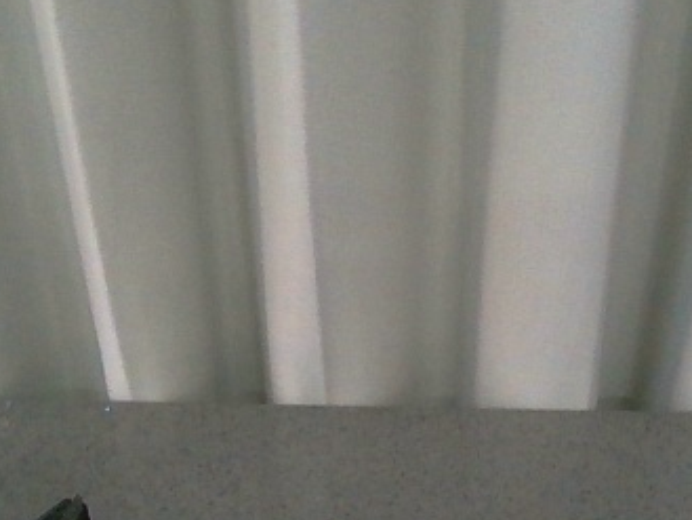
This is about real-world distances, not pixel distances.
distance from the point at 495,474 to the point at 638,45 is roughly 29.2 centimeters
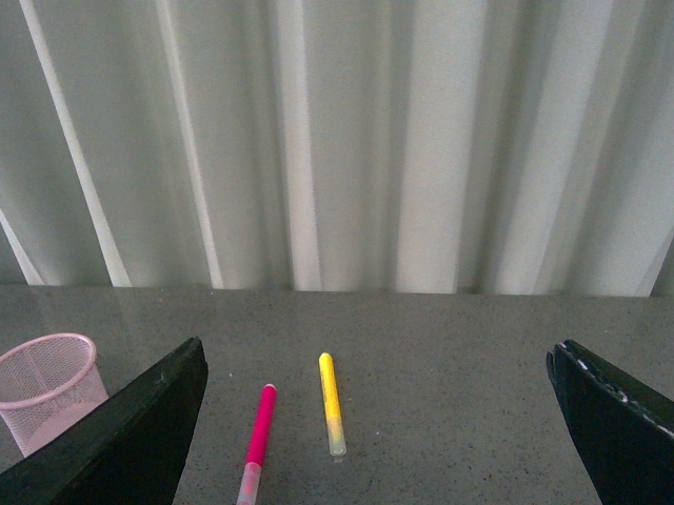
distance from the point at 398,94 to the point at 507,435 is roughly 41.1 centimeters
